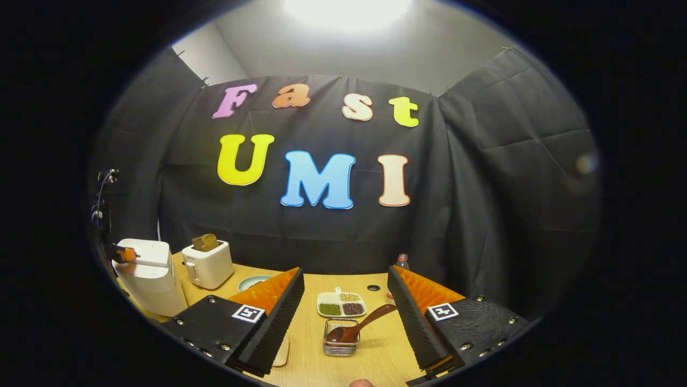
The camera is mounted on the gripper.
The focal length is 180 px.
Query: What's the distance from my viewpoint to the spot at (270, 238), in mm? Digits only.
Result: 776
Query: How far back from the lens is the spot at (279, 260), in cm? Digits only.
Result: 77.2
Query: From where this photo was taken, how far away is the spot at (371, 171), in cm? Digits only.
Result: 85.5
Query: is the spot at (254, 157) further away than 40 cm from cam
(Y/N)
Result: Y
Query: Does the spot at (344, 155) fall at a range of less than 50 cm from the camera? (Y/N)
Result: N
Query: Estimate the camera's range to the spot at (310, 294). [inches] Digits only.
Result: 21.2
